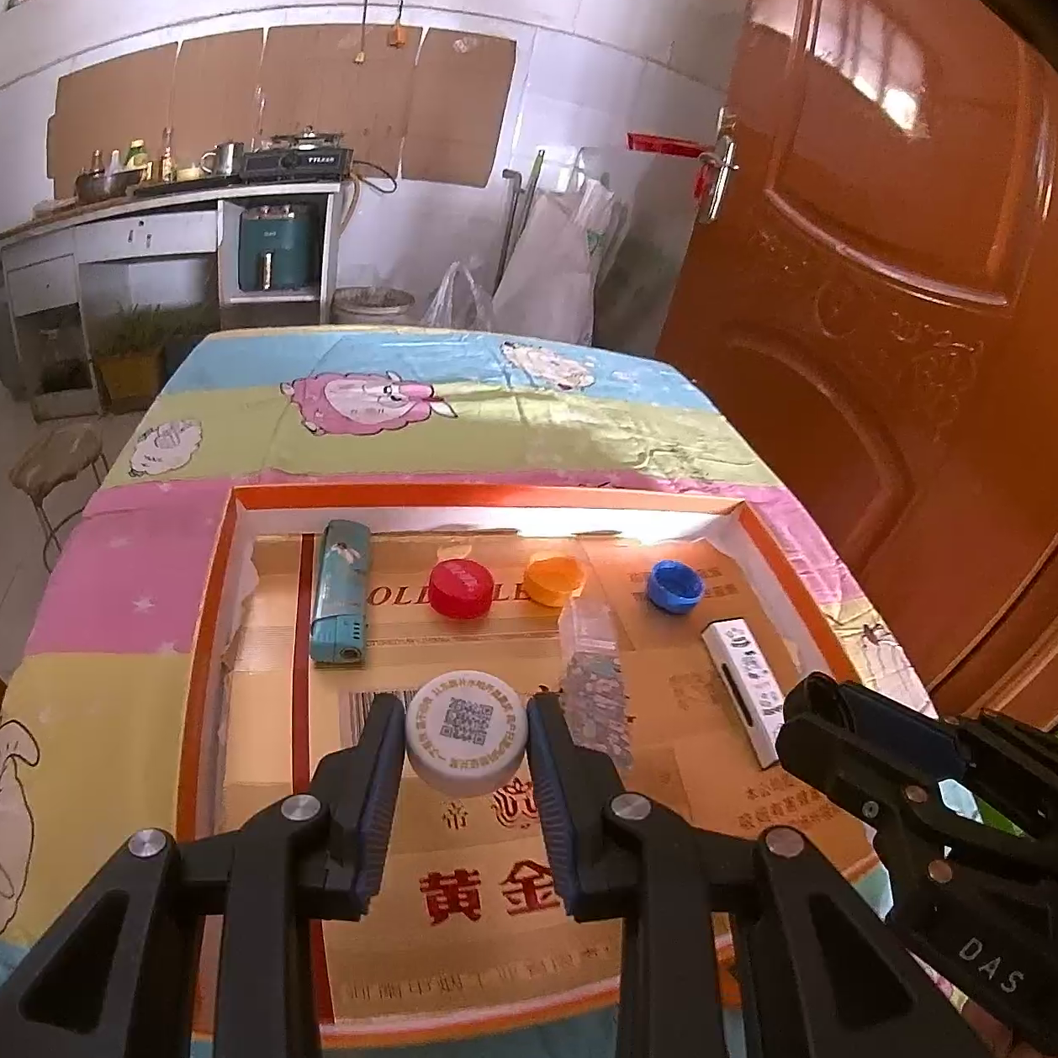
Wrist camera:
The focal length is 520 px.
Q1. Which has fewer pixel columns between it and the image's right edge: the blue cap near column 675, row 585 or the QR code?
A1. The blue cap

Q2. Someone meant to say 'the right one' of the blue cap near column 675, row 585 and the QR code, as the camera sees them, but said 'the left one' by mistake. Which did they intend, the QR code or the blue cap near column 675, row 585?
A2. The blue cap

